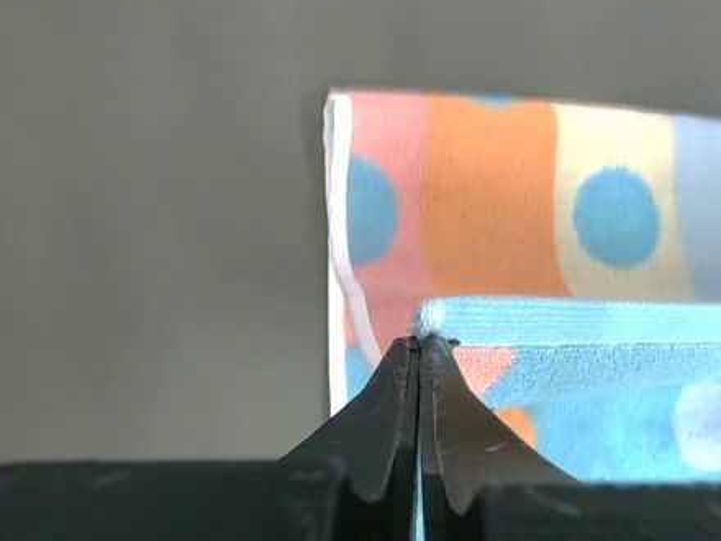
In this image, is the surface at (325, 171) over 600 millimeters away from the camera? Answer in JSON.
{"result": false}
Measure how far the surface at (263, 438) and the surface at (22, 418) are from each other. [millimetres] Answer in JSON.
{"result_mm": 81}
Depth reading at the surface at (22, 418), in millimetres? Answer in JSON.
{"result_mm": 225}
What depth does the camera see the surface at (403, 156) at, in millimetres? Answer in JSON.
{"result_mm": 253}
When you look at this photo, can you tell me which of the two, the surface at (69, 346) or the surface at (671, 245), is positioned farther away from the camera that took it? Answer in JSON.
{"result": "surface at (671, 245)"}
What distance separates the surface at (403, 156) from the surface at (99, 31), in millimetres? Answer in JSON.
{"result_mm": 119}
